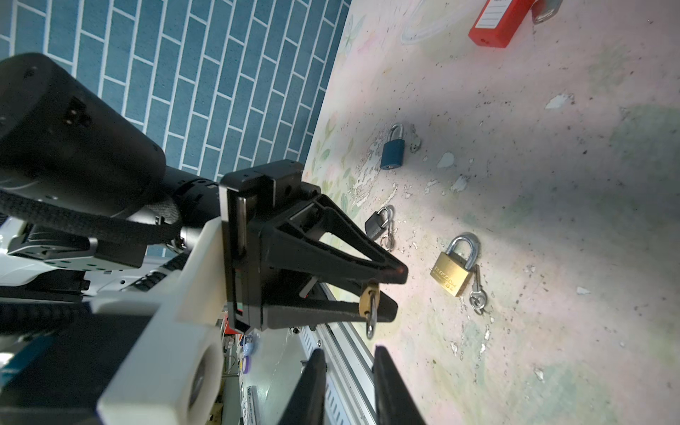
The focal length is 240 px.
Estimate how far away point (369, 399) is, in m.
0.307
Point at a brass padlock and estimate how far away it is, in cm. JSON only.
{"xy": [452, 270], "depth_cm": 23.1}
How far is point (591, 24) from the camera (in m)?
0.183
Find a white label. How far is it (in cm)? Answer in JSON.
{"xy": [492, 15], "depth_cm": 23.4}
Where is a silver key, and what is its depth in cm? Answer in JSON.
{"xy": [478, 295], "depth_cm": 21.4}
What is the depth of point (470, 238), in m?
0.230
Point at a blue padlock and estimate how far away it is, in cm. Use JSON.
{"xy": [393, 149], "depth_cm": 33.8}
